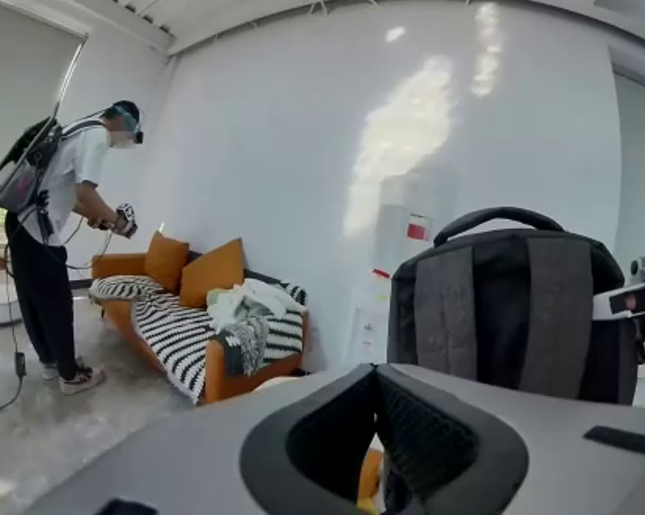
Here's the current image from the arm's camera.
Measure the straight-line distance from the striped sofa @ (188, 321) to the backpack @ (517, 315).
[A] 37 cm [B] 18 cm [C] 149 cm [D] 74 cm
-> C
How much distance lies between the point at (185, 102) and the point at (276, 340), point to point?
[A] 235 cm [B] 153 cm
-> A
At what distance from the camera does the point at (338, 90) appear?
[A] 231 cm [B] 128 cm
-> B
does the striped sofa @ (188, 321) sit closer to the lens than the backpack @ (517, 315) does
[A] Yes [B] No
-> B
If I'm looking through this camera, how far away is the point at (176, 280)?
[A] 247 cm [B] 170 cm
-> B
